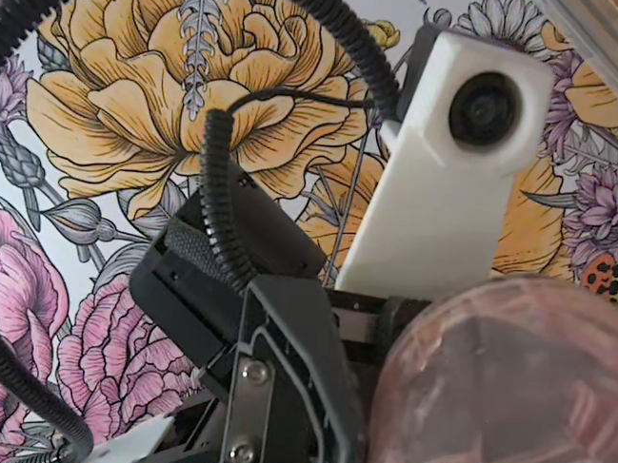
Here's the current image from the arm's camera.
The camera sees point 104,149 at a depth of 72 centimetres.
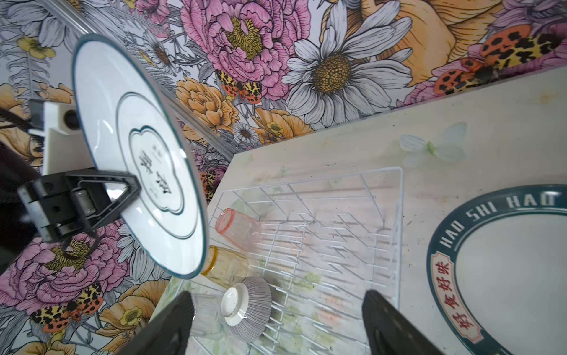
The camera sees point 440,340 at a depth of 24 centimetres.
